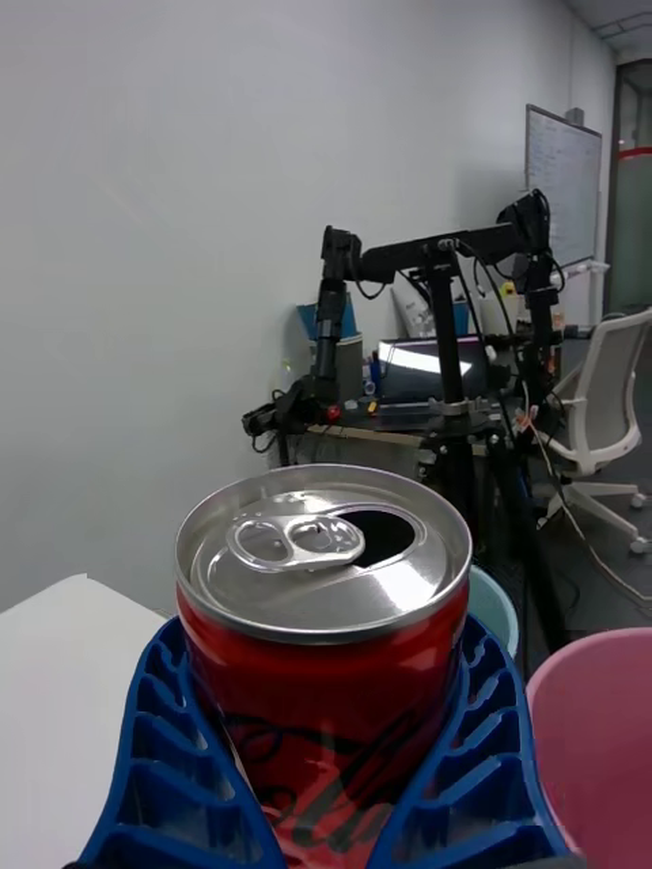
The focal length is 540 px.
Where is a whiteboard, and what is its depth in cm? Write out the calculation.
Location: (567, 164)
Edges: (563, 118), (563, 265)
Apparent span = 265 − 118 = 147 px
Physical span ≈ 88.3 cm
Depth = focal length × physical span ÷ apparent span = 540 × 88.3 ÷ 147 = 324.4 cm
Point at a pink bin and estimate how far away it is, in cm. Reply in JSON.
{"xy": [591, 720], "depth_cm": 28.8}
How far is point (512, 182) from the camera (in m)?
3.438
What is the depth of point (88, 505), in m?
1.386
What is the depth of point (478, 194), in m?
3.045
